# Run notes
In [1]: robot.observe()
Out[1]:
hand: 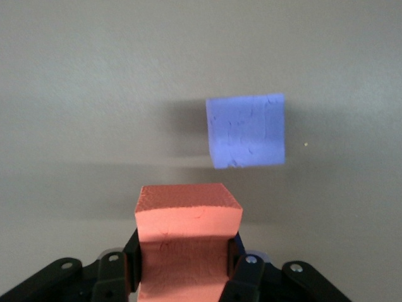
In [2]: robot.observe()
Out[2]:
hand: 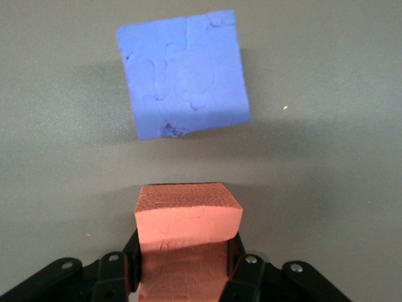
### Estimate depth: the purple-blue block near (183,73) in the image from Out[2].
Approx. 127 mm.

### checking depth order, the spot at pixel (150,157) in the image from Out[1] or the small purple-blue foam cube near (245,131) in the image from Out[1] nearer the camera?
The small purple-blue foam cube near (245,131) in the image from Out[1].

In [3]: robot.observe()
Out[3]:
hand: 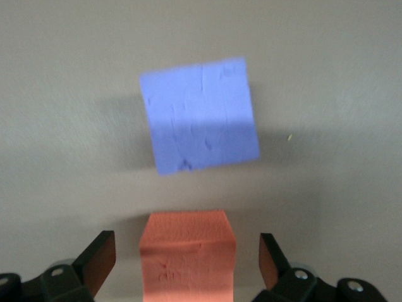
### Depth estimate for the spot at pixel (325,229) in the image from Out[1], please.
Approx. 286 mm.

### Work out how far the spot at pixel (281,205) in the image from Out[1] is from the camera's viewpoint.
Approx. 280 mm.

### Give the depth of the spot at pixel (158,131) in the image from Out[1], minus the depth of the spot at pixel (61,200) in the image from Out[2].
74 mm.

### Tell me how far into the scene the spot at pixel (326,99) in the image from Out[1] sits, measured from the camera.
Approx. 259 mm.

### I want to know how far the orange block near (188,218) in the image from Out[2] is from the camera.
Approx. 132 mm.

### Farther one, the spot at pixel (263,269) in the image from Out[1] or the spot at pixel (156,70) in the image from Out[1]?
The spot at pixel (156,70) in the image from Out[1].

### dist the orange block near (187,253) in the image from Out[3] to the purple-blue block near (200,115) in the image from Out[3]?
Approx. 83 mm.

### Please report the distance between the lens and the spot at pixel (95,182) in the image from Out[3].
Approx. 197 mm.

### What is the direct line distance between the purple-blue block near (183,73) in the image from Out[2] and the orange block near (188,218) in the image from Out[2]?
Approx. 76 mm.

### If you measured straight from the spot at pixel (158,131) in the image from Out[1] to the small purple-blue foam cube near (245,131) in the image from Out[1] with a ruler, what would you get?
Approx. 100 mm.

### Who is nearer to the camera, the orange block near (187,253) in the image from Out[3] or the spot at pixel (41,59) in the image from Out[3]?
The orange block near (187,253) in the image from Out[3].

